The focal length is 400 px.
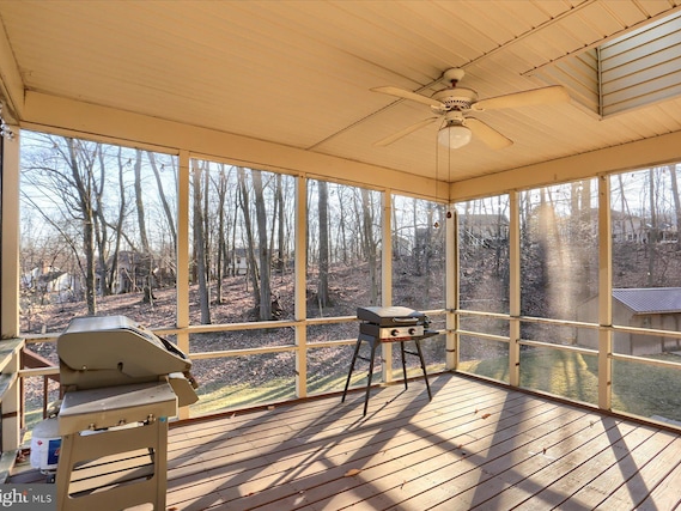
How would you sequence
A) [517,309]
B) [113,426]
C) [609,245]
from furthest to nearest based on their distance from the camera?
[517,309], [609,245], [113,426]

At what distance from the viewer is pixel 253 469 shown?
2774mm

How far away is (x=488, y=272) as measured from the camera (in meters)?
5.21

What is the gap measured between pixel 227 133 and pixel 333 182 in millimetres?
1301

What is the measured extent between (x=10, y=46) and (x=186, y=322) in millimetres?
2308

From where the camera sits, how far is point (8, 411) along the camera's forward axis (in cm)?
290

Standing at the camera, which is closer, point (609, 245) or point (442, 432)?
point (442, 432)

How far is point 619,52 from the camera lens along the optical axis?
2951 mm

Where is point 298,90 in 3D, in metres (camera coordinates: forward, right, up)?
(2.90, -0.30, 1.20)

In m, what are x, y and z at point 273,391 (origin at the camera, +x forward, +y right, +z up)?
(5.06, -0.84, -1.72)

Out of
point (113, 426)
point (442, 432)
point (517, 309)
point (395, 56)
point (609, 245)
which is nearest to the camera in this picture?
point (113, 426)

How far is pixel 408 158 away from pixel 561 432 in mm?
3113

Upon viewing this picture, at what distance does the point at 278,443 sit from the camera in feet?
10.5

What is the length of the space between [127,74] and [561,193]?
4.36 m

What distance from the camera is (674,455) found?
9.56ft

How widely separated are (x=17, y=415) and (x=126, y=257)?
1479mm

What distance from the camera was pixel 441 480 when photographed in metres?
2.59

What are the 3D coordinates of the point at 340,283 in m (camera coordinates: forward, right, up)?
(5.18, 0.01, -0.36)

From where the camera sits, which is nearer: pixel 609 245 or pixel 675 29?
pixel 675 29

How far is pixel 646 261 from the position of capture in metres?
3.75

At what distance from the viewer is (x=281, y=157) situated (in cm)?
417

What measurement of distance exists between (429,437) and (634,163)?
10.7ft

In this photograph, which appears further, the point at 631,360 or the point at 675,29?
the point at 631,360
